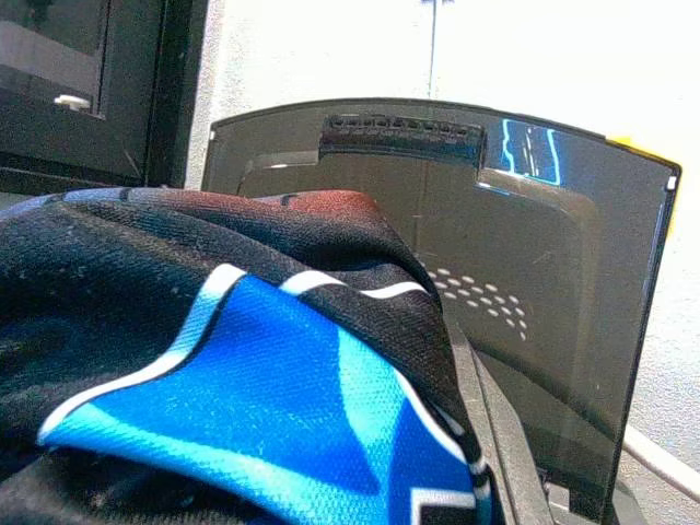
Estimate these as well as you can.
Seen from the camera, which is farther off, the garment near column 219, row 361 or the lid near column 525, row 273? -> The lid.
Distance of point column 343, row 181 from the lens? Say it as you would aloud. -> Thirty-nine centimetres.
For this image, determine the depth of point column 403, row 447. Say it as you would aloud. -> Six centimetres.
Camera-to-point column 408, row 303 range? Say it as you would aloud. -> Seven centimetres.
Report the point-to-point distance between the garment near column 219, row 361 and the lid near column 525, row 273. Say it as you would aloud. -> Thirty-one centimetres.
